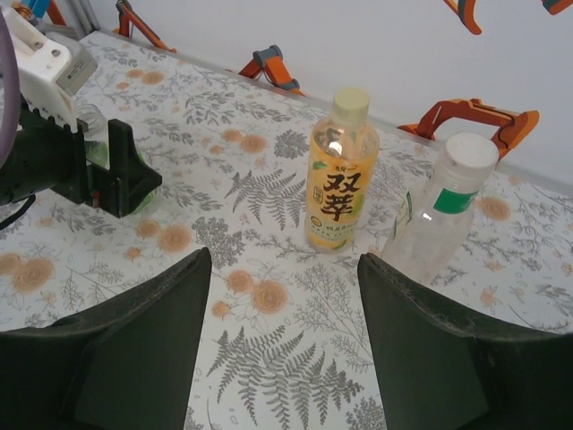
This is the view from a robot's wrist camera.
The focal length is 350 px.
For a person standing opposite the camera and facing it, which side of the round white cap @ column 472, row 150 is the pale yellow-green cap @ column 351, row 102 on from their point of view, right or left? Right.
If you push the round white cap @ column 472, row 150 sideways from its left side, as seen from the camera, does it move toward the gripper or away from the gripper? Away from the gripper.
